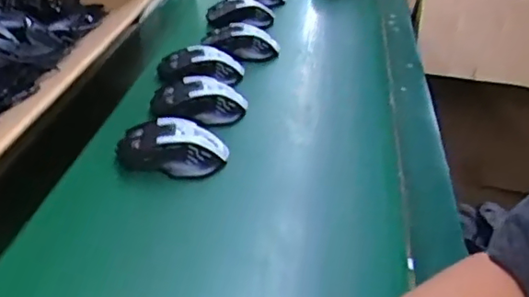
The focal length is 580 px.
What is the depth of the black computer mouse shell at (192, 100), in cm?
70.4
